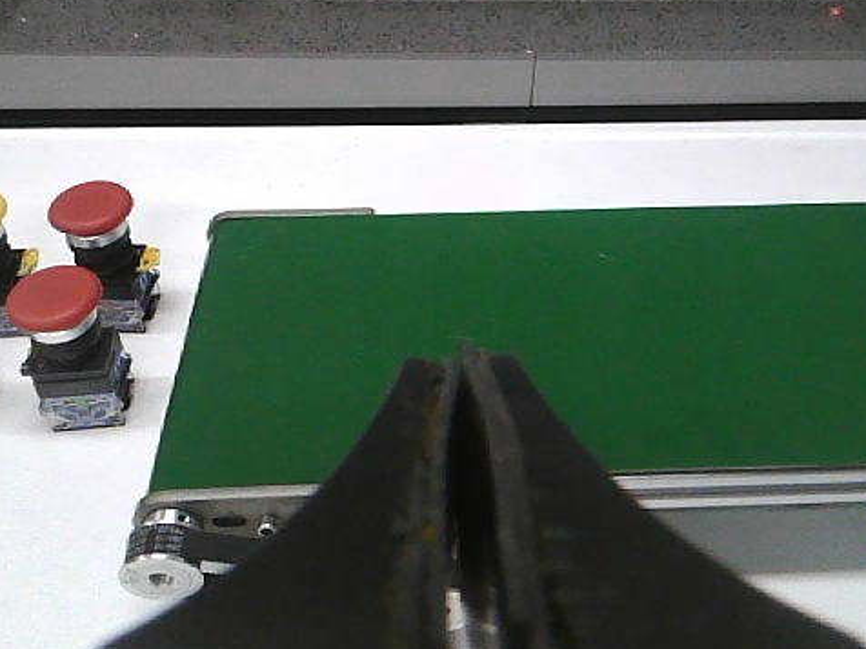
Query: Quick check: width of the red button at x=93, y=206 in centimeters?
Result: 3.7
